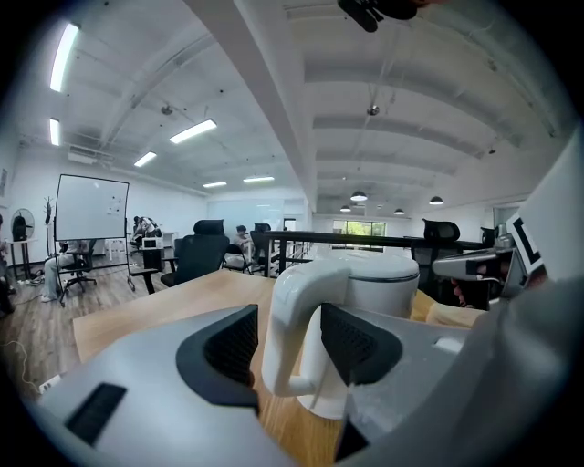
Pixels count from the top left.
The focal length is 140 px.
the point at (325, 203) distance from viewpoint: 21.6 feet
depth order the point at (374, 165) vs the point at (377, 207) - farther: The point at (377, 207)
the point at (282, 184) distance from viewpoint: 19.4 feet
